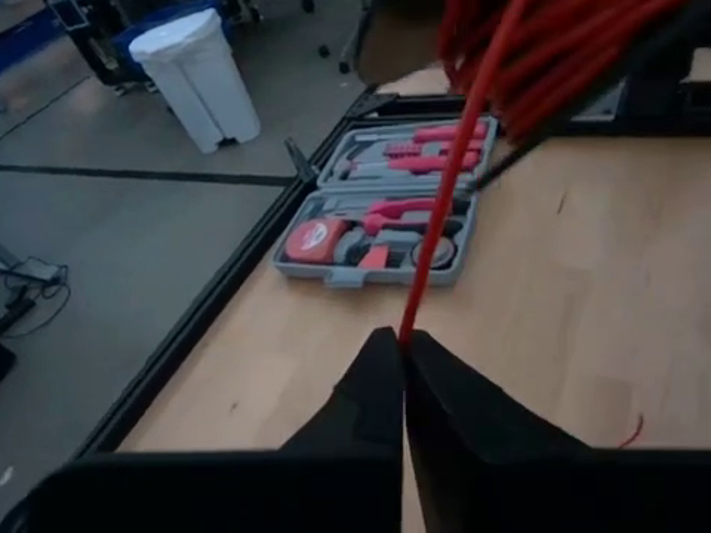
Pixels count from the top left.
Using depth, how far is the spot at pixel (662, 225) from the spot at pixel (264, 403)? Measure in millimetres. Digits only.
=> 380
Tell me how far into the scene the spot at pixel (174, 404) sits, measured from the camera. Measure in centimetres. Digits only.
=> 44.8
